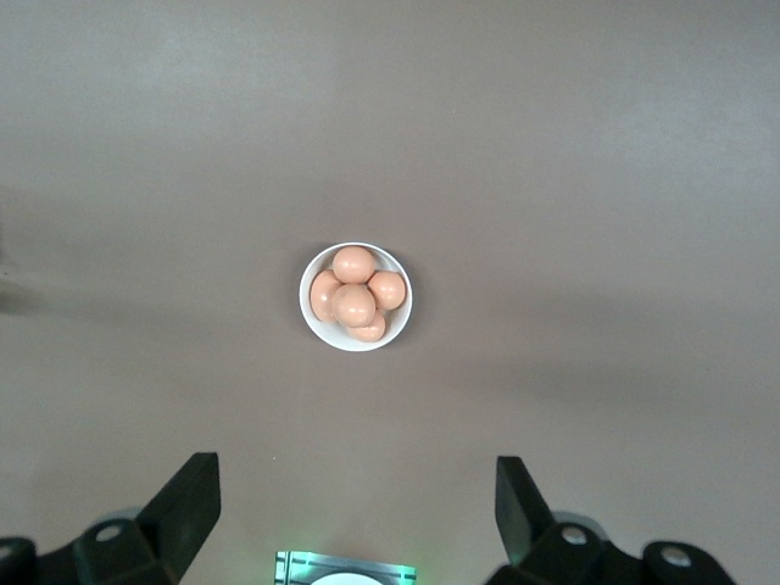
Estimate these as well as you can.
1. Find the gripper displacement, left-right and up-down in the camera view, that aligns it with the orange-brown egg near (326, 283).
Left: 5.7cm, then up: 3.2cm
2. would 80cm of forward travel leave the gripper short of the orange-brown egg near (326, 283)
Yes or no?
No
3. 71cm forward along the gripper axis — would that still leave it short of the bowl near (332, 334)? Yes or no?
No
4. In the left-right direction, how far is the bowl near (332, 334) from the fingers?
Left: 5.2cm
